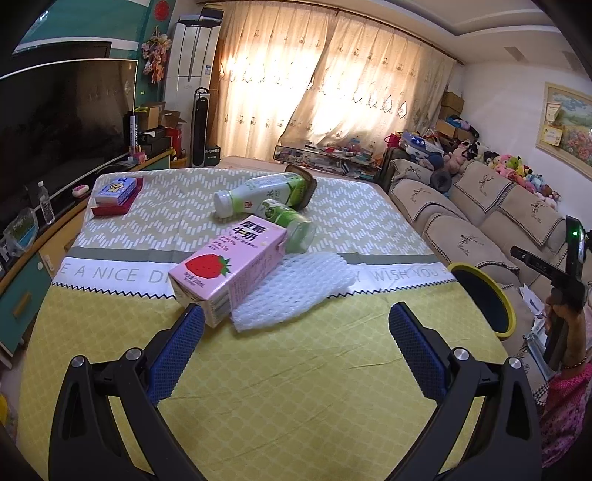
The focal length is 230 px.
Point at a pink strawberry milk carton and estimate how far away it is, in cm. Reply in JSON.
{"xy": [225, 271], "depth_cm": 17.8}
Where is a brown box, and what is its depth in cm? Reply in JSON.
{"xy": [451, 101], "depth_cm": 196.5}
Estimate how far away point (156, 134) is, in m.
1.540
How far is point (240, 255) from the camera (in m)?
0.197
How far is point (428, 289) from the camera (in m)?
0.287
